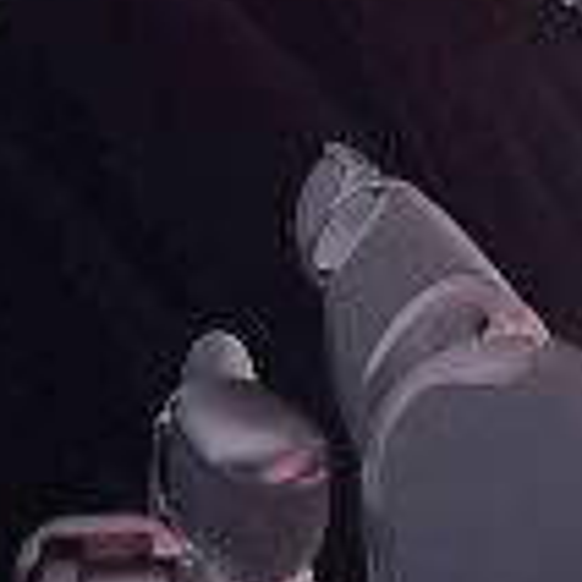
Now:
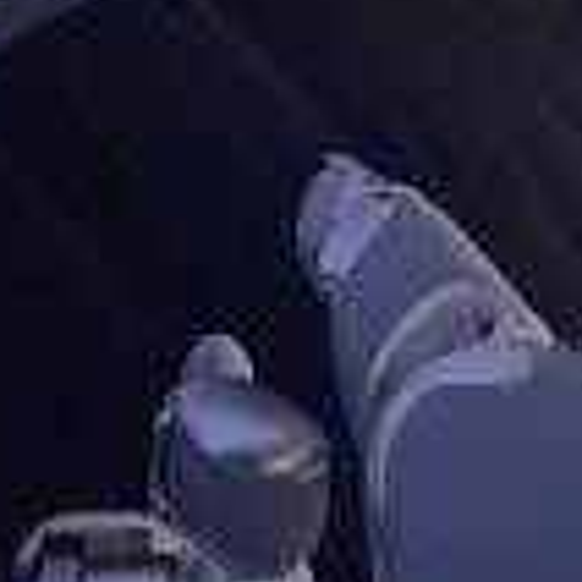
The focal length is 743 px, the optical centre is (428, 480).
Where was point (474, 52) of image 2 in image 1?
[465, 19]
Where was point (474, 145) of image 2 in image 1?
[464, 113]
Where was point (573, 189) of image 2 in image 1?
[563, 159]
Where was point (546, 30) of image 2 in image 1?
out of view
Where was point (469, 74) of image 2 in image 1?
[459, 41]
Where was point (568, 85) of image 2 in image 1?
[559, 54]
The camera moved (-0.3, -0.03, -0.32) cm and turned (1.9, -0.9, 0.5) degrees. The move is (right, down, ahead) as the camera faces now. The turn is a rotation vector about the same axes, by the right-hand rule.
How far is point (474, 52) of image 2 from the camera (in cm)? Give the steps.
Match in image 1: (465, 19)
Lens distortion: too large to triangulate
Estimated depth ≈ 137.4 cm
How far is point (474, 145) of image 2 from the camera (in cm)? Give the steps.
Match in image 1: (464, 113)
Lens distortion: too large to triangulate
Estimated depth ≈ 119.4 cm
